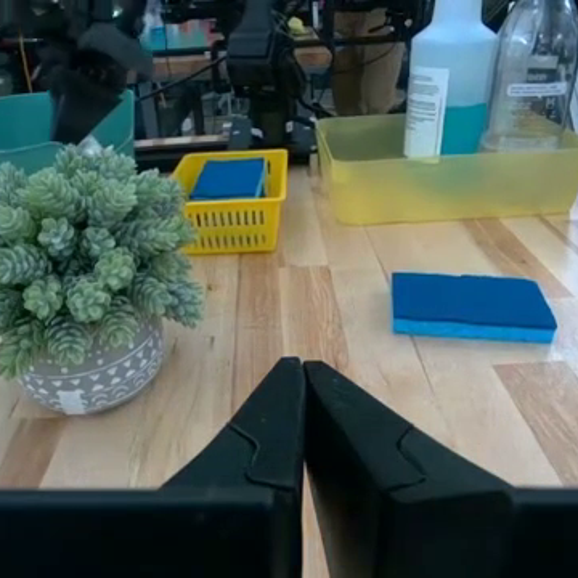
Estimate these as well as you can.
> Which sits in front relative to the camera, the blue sponge seen at x=471, y=305 or the white label seen at x=427, y=79?
blue sponge
> How far does the blue sponge seen at x=471, y=305 extend at its longest? Measure in meters. Digits only.
0.105
